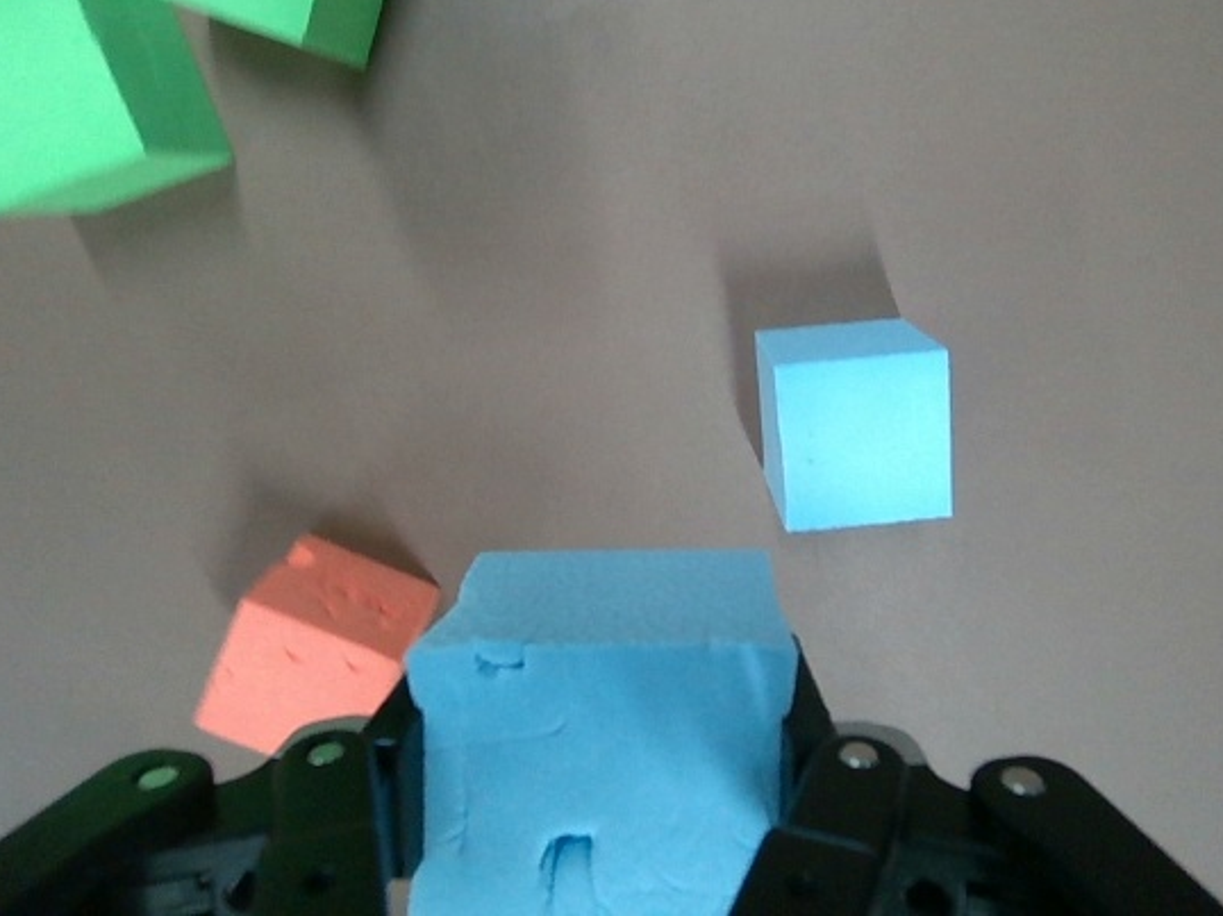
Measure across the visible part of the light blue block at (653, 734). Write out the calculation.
True size ≈ 5.0 cm
Opposite edges: (426, 734), (780, 734)
Size in the image = 780 − 426 = 354 px
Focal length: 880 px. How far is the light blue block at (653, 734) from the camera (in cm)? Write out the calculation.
Distance from the camera = focal length × true size ÷ size in the image = 880 × 5.0 ÷ 354 = 12.4 cm
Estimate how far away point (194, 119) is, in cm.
31.5
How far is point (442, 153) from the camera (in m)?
0.338
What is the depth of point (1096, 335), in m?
0.360
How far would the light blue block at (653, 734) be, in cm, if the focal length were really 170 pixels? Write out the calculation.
Distance from the camera = focal length × true size ÷ size in the image = 170 × 5.0 ÷ 354 = 2.4 cm
